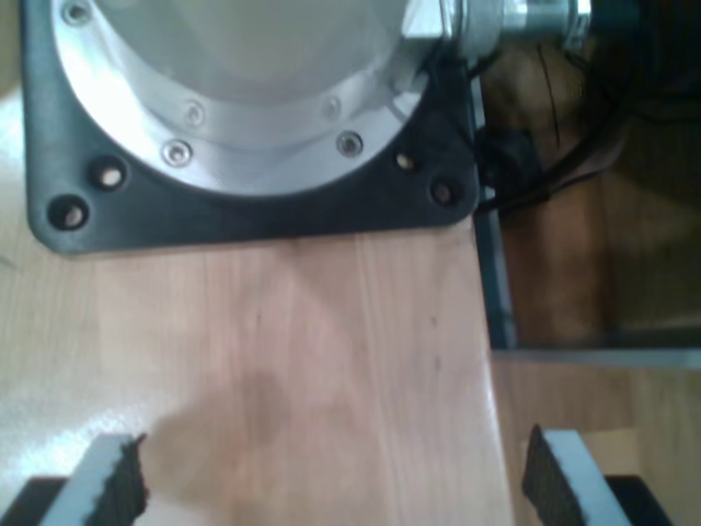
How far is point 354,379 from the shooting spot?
0.737 ft

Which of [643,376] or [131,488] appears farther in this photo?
[643,376]

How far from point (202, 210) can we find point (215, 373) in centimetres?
5.4

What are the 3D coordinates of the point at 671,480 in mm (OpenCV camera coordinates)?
(468, 310, 984)

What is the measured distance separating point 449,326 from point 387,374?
0.028 metres

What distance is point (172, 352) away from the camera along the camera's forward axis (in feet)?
0.711

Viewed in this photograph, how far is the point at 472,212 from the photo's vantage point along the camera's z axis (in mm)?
235

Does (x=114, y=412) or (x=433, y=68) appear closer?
(x=433, y=68)

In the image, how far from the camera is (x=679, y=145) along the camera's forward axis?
107.8 centimetres

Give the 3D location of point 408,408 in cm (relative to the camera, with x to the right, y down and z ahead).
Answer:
(1.9, 4.7, 22.6)

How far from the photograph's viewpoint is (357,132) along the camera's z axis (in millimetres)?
185

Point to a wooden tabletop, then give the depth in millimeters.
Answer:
(330, 351), 225 millimeters

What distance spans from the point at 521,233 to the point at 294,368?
85.4cm

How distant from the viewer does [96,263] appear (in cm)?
21.7

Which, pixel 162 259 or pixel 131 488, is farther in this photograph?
pixel 162 259

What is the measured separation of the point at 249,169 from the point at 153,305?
0.193ft

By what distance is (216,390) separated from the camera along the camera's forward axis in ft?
0.714

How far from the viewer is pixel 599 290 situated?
103.1cm
